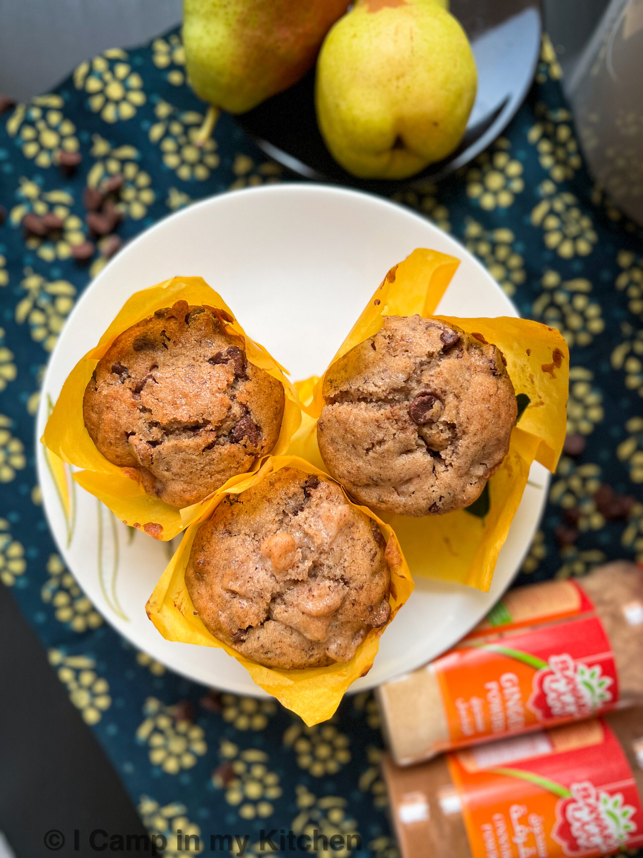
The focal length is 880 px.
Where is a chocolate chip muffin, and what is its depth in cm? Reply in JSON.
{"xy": [290, 572], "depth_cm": 30.2}
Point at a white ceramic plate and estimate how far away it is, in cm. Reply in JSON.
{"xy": [301, 324], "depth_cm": 36.2}
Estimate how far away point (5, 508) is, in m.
0.40
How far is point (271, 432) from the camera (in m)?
0.32
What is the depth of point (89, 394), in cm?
31.4
